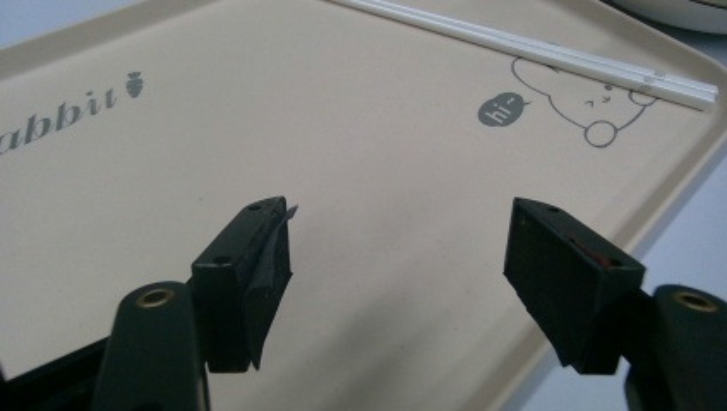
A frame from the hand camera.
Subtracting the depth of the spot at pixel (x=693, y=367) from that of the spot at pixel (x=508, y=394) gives 7 cm.
